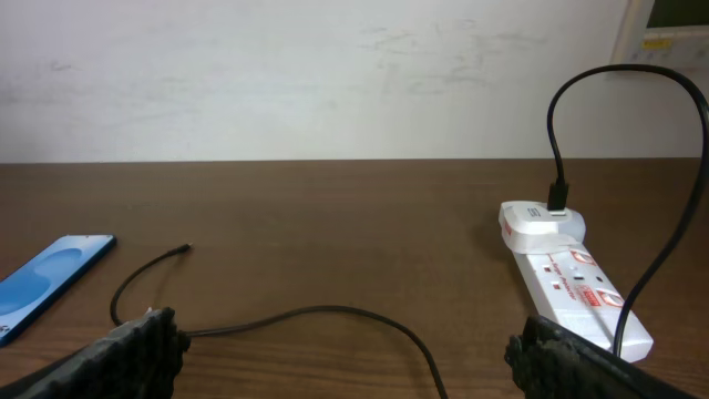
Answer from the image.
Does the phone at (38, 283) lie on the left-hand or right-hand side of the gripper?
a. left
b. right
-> a.
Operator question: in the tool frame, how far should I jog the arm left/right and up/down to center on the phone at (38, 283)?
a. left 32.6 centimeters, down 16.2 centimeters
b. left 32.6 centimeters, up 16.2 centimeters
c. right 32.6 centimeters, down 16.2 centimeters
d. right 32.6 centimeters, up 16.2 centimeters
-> a.
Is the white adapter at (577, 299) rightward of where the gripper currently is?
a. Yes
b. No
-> a.
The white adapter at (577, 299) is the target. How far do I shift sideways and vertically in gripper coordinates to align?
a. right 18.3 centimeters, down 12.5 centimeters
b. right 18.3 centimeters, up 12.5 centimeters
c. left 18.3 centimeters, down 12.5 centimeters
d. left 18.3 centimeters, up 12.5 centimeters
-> a.
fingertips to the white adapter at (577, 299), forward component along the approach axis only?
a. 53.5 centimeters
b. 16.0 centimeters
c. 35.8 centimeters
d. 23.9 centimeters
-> b.
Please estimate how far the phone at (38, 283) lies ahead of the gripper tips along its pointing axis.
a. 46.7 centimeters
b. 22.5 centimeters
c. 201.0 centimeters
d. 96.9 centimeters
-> b.
